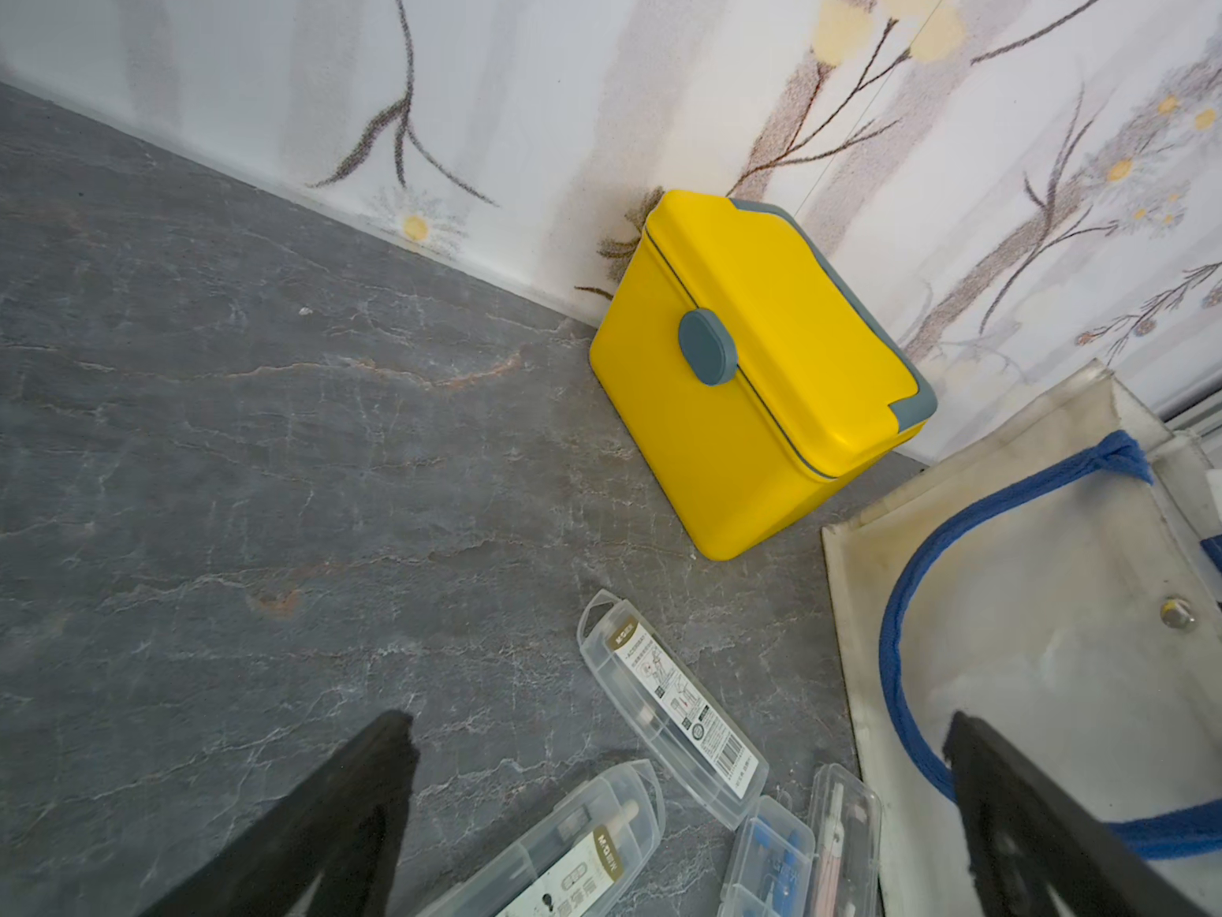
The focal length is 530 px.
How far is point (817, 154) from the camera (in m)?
0.428
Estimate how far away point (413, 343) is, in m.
0.361
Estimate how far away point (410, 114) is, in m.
0.380
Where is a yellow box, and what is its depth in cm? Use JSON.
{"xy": [765, 389], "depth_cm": 30.9}
